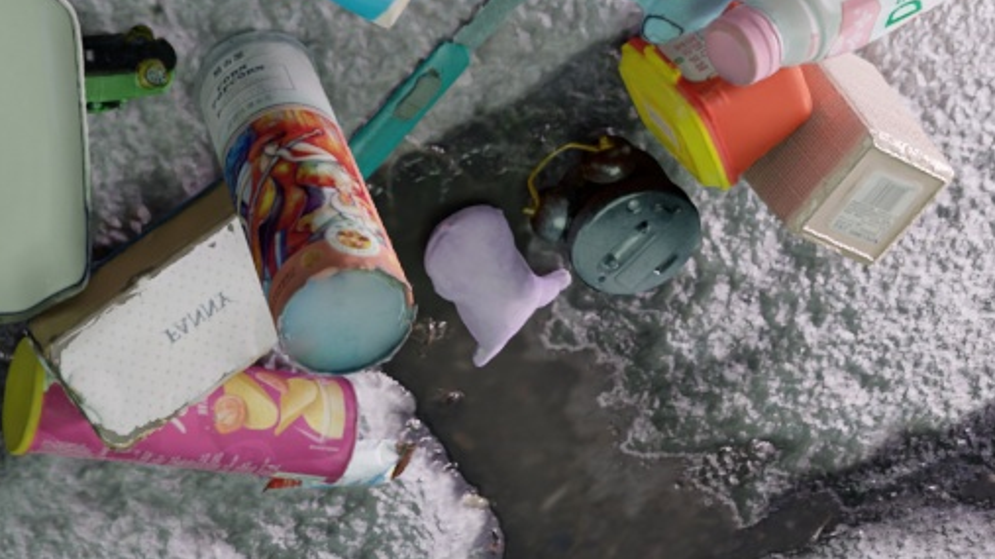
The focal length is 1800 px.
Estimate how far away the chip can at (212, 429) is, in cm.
110.6
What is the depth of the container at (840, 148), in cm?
107.1
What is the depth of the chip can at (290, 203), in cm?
93.2
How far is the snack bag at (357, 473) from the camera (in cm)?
119.7
